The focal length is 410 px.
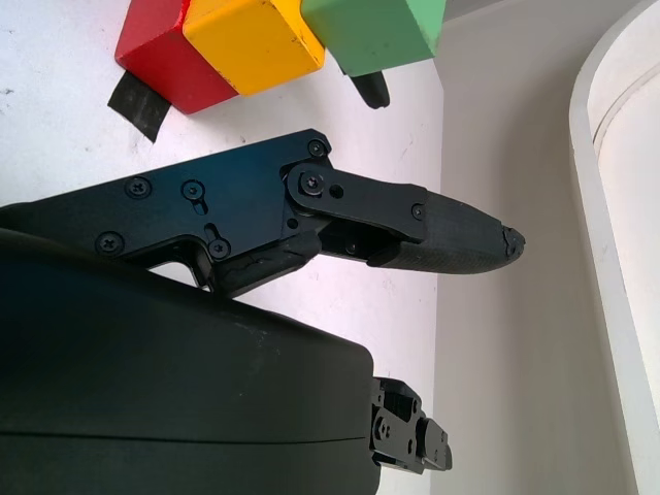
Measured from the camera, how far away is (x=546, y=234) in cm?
73.7

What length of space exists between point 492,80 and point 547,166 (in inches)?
9.38

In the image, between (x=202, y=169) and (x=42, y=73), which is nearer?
(x=202, y=169)

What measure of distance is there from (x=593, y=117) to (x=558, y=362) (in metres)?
0.525

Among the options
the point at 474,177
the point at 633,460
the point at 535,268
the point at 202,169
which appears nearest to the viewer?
the point at 202,169

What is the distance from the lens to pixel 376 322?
45.6 centimetres

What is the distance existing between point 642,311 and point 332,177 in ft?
2.632

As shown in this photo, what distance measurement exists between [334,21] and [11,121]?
14.5 cm

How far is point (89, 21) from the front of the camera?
0.196 metres

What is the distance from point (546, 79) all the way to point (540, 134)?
0.131 meters

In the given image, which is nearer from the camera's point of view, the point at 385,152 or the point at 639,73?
the point at 385,152

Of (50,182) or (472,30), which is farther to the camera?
(472,30)

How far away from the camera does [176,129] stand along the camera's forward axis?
23.7cm

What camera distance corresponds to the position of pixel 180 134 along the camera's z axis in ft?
0.785

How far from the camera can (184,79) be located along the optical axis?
0.214 m

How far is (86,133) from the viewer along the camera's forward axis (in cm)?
19.0

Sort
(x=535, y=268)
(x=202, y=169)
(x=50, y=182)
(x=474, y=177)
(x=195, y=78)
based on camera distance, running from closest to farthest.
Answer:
1. (x=202, y=169)
2. (x=50, y=182)
3. (x=195, y=78)
4. (x=535, y=268)
5. (x=474, y=177)

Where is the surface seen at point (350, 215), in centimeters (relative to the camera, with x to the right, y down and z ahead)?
(0.3, -0.7, 8.9)

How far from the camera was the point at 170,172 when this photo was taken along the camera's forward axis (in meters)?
0.079

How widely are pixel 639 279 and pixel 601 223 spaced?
6.09 inches

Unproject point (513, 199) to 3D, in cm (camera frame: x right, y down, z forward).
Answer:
(34.0, -9.6, 78.9)

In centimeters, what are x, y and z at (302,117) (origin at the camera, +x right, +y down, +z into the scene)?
(-3.2, -11.7, 36.0)

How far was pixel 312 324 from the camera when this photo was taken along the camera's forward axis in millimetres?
340
